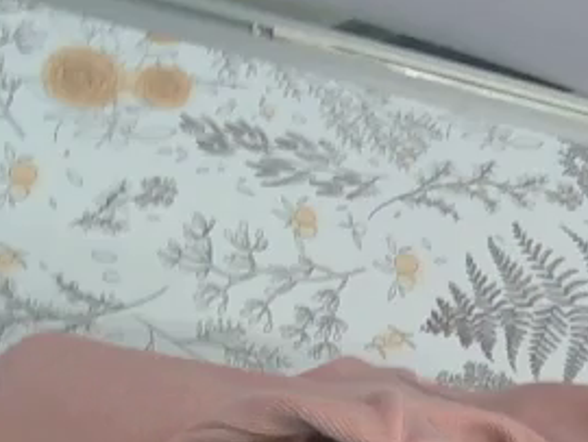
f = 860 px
**What distance is the spot at pixel <334, 360> from the camera at (cm)? Round it.**
41 cm

**What's the distance between the spot at pixel <334, 360> and the spot at pixel <223, 44> (cm)? Round it.**
19 cm

**The spot at pixel <576, 86> from the spot at pixel <580, 118>, distance (cm)? Round it.**
3 cm

**what is distance of the spot at pixel <449, 218> to the camera
(in cm) Round it.**
46 cm

**What depth would a depth sensor at the camera report for the spot at pixel <580, 118> (cm)? Round it.**
52 cm

